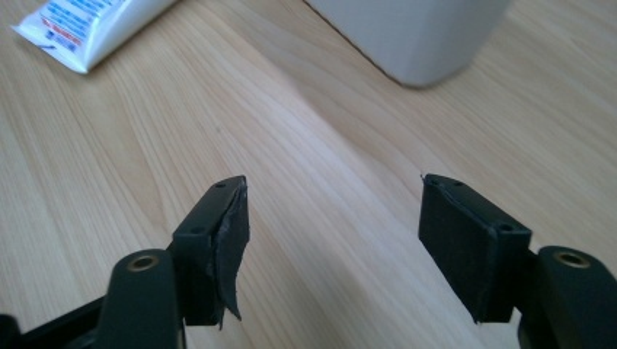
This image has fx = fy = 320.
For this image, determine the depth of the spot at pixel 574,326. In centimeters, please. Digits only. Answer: 4.9
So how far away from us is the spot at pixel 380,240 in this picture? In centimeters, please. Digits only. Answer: 14.6
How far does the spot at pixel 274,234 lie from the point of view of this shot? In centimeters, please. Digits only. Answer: 14.5
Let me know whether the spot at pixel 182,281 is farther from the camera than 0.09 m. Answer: Nope.
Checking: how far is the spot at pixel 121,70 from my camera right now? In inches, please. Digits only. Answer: 7.3
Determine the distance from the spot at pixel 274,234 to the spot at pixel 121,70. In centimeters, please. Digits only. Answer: 13.7
